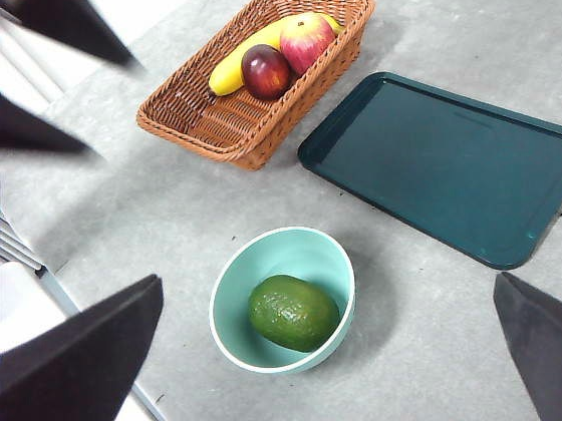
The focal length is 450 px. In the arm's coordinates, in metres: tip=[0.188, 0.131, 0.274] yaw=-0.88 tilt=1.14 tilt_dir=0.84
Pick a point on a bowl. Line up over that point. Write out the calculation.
Bowl: pixel (229, 327)
Going straight down, the gripper lands: below the image
Gap right in the image ≈ -0.145 m
Gap up in the image ≈ 0.094 m
Image right, in the arm's axes = (cos(yaw), sin(yaw)) = (cos(-0.88), sin(-0.88)) = (0.637, -0.771)
Image up, in the arm's axes = (-sin(yaw), cos(yaw)) = (0.771, 0.637)
Move = gap right × image right + gap up × image up = -0.145 × (0.637, -0.771) + 0.094 × (0.771, 0.637) = (-0.020, 0.172) m
Target = tip + move = (0.188, 0.131) + (-0.020, 0.172) = (0.168, 0.303) m
Length of the move = √((-0.020)² + 0.172²) = 0.173 m
Lined up before moving (within 0.02 m)? 0.173 ≥ 0.02, so no
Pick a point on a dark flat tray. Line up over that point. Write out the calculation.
Dark flat tray: pixel (452, 164)
Going straight down, the gripper lands: below the image
Gap right in the image ≈ 0.053 m
Gap up in the image ≈ 0.252 m
Image right, in the arm's axes = (cos(yaw), sin(yaw)) = (cos(-0.88), sin(-0.88)) = (0.637, -0.771)
Image up, in the arm's axes = (-sin(yaw), cos(yaw)) = (0.771, 0.637)
Move = gap right × image right + gap up × image up = 0.053 × (0.637, -0.771) + 0.252 × (0.771, 0.637) = (0.228, 0.120) m
Target = tip + move = (0.188, 0.131) + (0.228, 0.120) = (0.416, 0.251) m
Length of the move = √(0.228² + 0.120²) = 0.258 m
Lined up before moving (within 0.02 m)? 0.258 ≥ 0.02, so no
